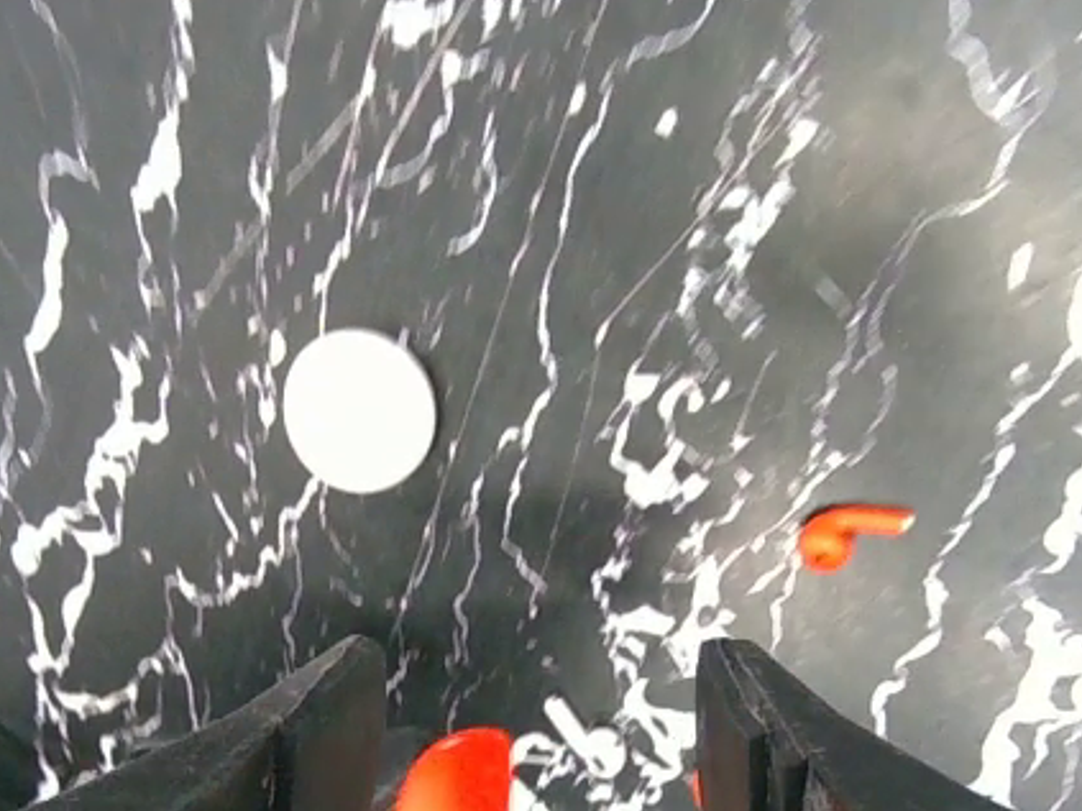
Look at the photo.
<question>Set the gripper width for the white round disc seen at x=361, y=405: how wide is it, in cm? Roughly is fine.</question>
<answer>5 cm.</answer>
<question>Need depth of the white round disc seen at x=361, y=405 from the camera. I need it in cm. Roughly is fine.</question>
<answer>31 cm.</answer>
